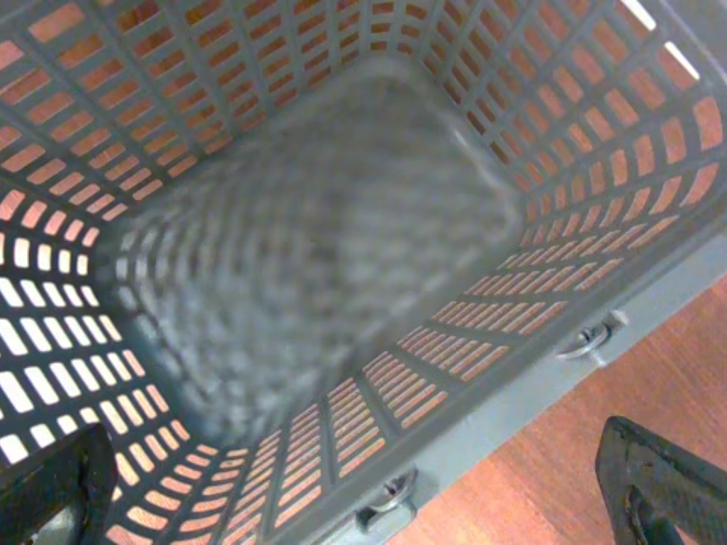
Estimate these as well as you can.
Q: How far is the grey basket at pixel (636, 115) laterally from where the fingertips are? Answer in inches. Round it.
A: right 7 in
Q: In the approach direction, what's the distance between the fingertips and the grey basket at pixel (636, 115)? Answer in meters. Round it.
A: 0.24 m
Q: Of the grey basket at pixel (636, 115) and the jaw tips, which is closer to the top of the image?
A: the grey basket at pixel (636, 115)
